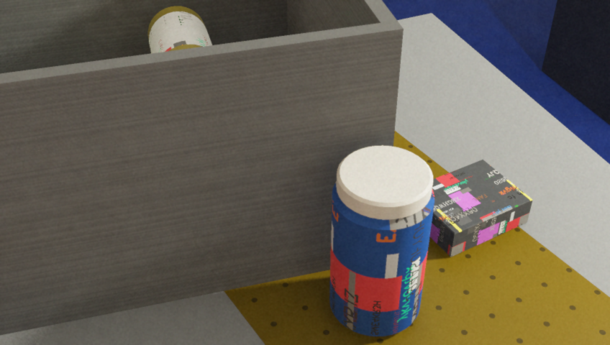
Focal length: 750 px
**Work out how far the jar at (380, 239) is from the camera's viewpoint. [cm]**
50.9

**Tell me which of the spot at (416, 260) and the spot at (261, 277) is more distant from the lens.**
spot at (261, 277)

**For the log: distance between the box at (475, 207) and the jar at (380, 239)? [cm]**
17.4

**From the spot at (170, 257), how far is the spot at (416, 260)? [cm]**
18.8

**Along the camera's optical axis, how much farther is the box at (475, 207) than the spot at (319, 151)? [cm]**
10.1

**What's the distance to the spot at (225, 174) from the camera position? [cm]**
54.3

